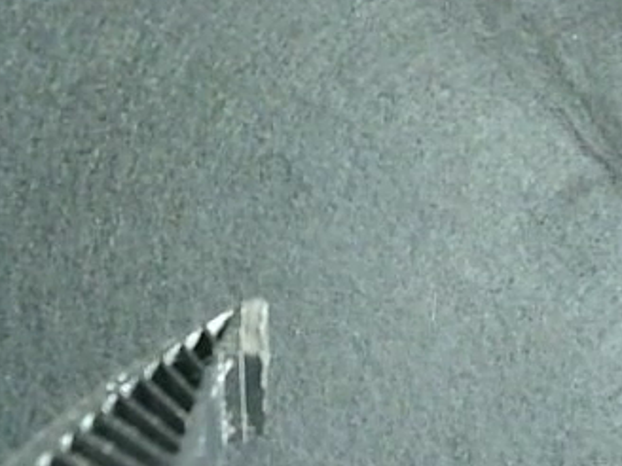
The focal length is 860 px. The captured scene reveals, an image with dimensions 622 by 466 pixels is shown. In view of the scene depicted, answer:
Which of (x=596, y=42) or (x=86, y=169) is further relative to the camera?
(x=596, y=42)

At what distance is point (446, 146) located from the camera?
0.653 feet

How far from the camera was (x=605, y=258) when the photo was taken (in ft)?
0.666

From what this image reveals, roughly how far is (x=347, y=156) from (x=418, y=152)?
0.017 m

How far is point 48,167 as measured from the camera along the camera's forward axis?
0.564 ft

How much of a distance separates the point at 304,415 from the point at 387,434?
1.8cm

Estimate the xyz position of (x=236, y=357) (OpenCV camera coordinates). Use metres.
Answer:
(-0.010, 0.017, 0.120)

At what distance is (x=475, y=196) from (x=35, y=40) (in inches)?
4.00

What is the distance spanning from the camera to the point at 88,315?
0.545 ft

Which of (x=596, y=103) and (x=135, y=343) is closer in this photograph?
(x=135, y=343)

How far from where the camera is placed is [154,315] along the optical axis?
0.556ft

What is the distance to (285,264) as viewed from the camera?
7.09 inches

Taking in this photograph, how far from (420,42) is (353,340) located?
0.075m

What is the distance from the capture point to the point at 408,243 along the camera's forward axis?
0.189m

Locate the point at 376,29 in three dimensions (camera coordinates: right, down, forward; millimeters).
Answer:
(15, -48, 202)

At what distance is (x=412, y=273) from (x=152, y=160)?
2.38 inches

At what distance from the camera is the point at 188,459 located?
10.1 centimetres

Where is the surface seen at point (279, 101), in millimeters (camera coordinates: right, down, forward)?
(-7, -29, 190)

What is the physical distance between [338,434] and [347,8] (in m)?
0.098

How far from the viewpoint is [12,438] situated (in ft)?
0.513
